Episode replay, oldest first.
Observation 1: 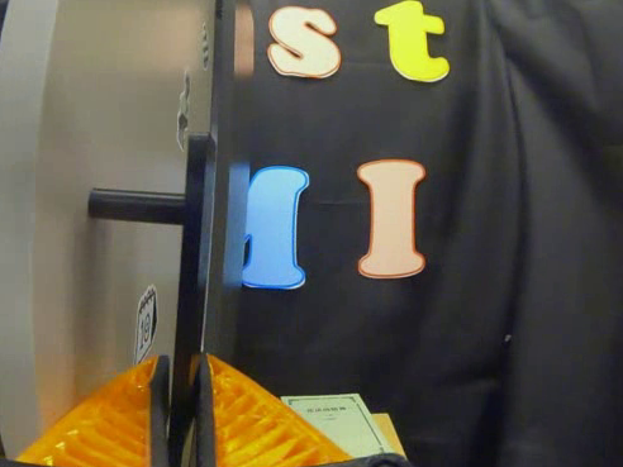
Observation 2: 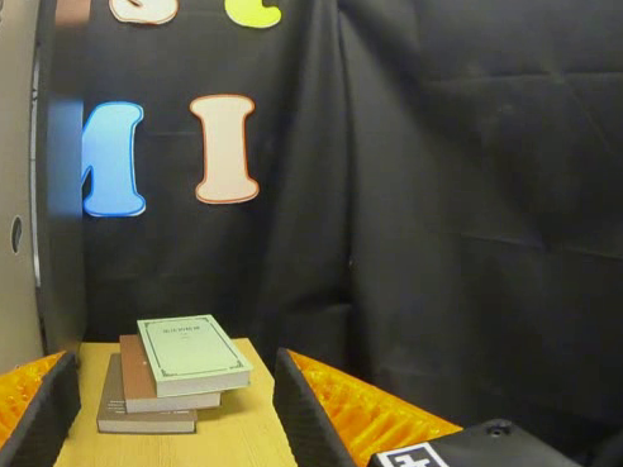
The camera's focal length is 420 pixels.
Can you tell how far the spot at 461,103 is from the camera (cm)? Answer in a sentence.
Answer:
The distance between the lens and the spot at 461,103 is 73.8 centimeters.
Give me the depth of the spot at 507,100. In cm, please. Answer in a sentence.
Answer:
In camera coordinates, the spot at 507,100 has a depth of 66.3 centimeters.
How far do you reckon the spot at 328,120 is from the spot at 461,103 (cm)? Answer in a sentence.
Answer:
The vector from the spot at 328,120 to the spot at 461,103 has a length of 36.3 centimeters.
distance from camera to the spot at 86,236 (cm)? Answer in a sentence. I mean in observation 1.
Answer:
The range from the camera to the spot at 86,236 is 11.2 centimeters.
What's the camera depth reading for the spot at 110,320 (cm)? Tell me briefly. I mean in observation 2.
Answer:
The spot at 110,320 is at a depth of 85.6 centimeters.
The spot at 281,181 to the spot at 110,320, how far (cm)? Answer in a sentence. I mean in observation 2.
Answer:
The spot at 110,320 lies at a distance from the spot at 281,181 of about 57.7 centimeters.
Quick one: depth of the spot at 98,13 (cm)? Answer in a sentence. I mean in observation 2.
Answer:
In camera coordinates, the spot at 98,13 has a depth of 70.1 centimeters.
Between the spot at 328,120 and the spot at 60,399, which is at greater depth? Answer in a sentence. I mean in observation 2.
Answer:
Comparing how far the spot at 328,120 and the spot at 60,399 are from the camera, the farther is the spot at 328,120.
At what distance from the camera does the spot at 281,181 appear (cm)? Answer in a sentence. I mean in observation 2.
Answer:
Measured from the camera, the spot at 281,181 is 101.1 centimeters away.
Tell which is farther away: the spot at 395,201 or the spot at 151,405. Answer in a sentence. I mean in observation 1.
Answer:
Between the spot at 395,201 and the spot at 151,405, the greater distance from the camera belongs to the spot at 395,201.
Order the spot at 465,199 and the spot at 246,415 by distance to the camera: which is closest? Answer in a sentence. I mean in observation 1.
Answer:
Of the spot at 465,199 and the spot at 246,415, the shallower in depth is the spot at 246,415.
